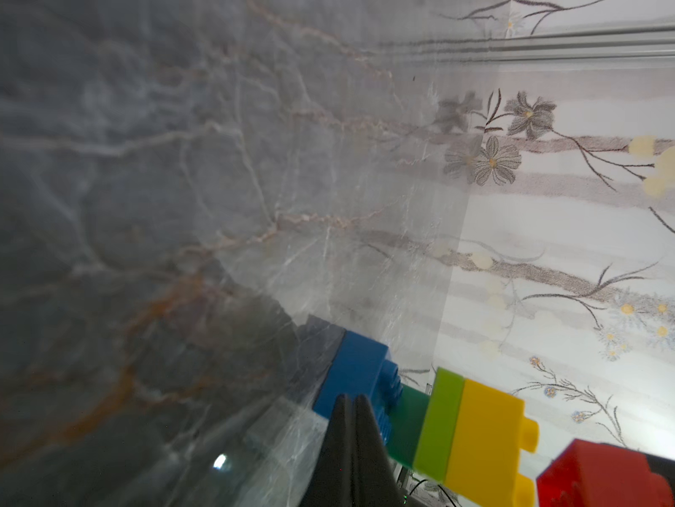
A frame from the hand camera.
**Question:** How far away does point (245, 336) sit from the point where this was shot? Reply in plain English.
**Answer:** Around 6.7 centimeters.

**Question:** How far away does point (557, 165) sit from the point where this was shot? Reply in plain English.
**Answer:** Around 57.7 centimeters.

**Question:** How far away does point (206, 434) sit from the point where this was shot? Reply in plain English.
**Answer:** Around 6.2 centimeters.

**Question:** How far away does point (506, 249) sit from the point where this was shot? Reply in plain English.
**Answer:** Around 63.2 centimeters.

**Question:** How far away does point (394, 384) sit from the point where this was shot? Reply in plain English.
**Answer:** Around 11.7 centimeters.

